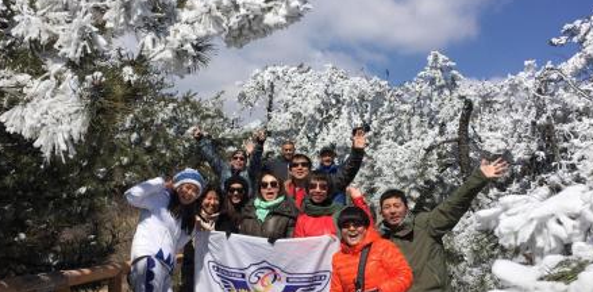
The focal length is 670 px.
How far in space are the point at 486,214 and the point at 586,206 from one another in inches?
17.2

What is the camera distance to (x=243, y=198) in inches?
222

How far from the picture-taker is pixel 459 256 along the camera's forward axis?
6.99 metres

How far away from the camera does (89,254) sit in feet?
19.5

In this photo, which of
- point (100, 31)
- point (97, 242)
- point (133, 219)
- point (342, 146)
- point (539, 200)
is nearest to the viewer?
point (539, 200)

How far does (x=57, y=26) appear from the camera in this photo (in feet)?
10.7

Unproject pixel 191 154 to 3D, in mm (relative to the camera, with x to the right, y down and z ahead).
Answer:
(-1769, 147, 11172)

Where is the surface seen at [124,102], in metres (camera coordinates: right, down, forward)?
(-0.82, -0.21, 3.15)

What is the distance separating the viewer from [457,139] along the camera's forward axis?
8.96 meters

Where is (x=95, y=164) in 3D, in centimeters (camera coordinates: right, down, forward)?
(-158, 14, 519)

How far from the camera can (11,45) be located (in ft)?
11.6

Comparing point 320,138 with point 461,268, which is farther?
point 320,138

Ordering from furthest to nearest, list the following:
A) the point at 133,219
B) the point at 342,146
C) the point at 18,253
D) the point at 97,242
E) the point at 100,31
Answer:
the point at 133,219
the point at 342,146
the point at 97,242
the point at 18,253
the point at 100,31

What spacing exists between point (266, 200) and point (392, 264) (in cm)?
176

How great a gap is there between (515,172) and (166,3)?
5319mm

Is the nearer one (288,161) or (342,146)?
(288,161)

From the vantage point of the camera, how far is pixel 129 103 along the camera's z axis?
10.5ft

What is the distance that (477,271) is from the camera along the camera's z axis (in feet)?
19.4

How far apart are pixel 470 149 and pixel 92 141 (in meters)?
6.60

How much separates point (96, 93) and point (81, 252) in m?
3.17

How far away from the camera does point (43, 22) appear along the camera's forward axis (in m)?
3.28

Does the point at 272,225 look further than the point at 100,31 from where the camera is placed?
Yes

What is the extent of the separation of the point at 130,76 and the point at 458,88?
360 inches
